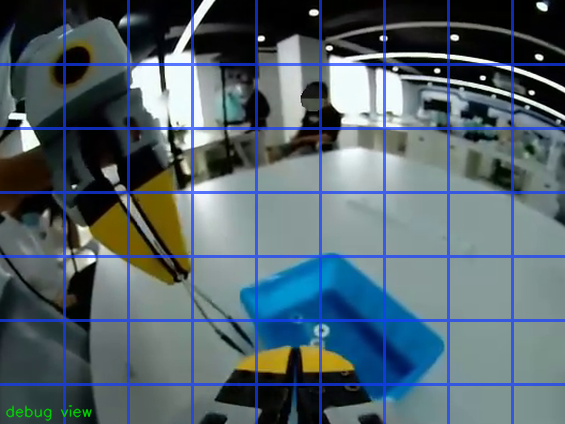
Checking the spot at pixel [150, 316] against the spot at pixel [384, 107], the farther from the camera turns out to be the spot at pixel [384, 107].
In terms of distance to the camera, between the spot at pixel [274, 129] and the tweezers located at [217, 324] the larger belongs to the spot at pixel [274, 129].
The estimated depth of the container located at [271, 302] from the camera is 9.3 inches.
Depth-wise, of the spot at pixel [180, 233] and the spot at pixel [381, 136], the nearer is the spot at pixel [180, 233].
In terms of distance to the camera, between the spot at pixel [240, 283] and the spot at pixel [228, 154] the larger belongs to the spot at pixel [228, 154].
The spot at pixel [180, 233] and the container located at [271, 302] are 6.9 inches apart.
